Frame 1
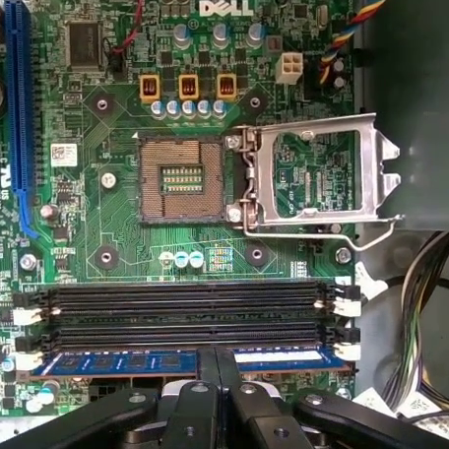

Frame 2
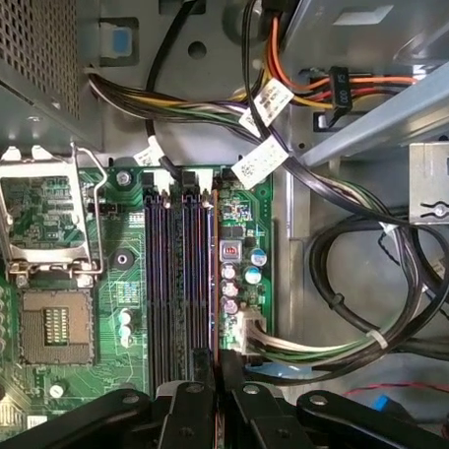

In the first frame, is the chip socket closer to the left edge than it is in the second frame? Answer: No.
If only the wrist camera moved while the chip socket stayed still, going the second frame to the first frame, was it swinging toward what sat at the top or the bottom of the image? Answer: The bottom.
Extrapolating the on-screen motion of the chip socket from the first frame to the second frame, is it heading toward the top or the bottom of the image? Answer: The bottom.
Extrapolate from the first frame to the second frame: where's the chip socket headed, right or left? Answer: Left.
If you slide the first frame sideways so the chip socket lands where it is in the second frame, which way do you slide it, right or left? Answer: Left.
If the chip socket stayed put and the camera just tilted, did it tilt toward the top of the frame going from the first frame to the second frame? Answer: Yes.
